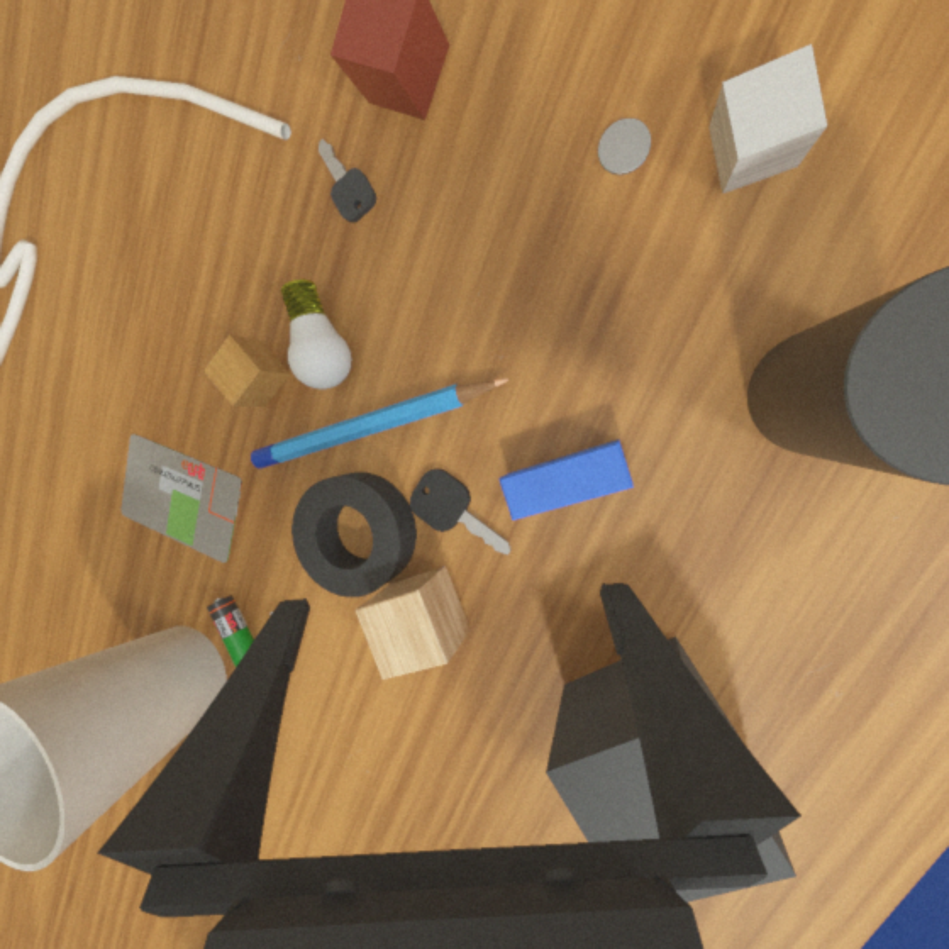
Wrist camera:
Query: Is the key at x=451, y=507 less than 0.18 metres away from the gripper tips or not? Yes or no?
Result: yes
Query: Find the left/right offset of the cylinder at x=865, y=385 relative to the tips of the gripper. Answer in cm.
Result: right: 9.2 centimetres
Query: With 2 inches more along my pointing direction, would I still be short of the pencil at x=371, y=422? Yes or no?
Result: yes
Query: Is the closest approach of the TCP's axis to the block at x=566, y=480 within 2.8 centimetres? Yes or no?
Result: no
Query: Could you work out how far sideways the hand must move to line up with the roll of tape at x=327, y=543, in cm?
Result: left: 6.7 centimetres
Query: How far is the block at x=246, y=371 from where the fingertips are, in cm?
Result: 16.5 centimetres
